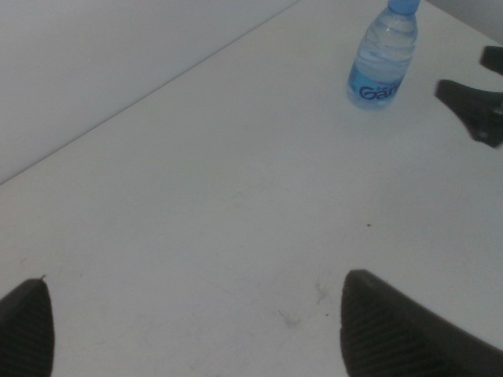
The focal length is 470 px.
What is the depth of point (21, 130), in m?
0.60
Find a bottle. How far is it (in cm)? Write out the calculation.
Location: (384, 57)
Edge pixels: (360, 43), (409, 61)
Apparent span = √((409 - 360)² + (61 - 43)²) = 52 px
True span ≈ 6.2 cm
Distance = focal length × true span / apparent span = 470 × 6.2 / 52 = 56.0 cm
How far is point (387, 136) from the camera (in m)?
0.63
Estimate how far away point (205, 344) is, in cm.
51.4
